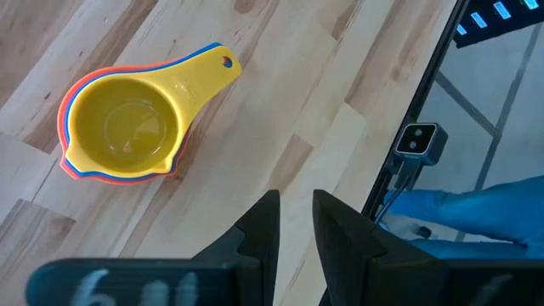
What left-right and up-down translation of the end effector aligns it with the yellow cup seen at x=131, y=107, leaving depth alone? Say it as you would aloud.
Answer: twelve centimetres to the left; two centimetres up
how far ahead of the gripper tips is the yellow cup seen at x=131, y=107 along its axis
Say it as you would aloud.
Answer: twelve centimetres
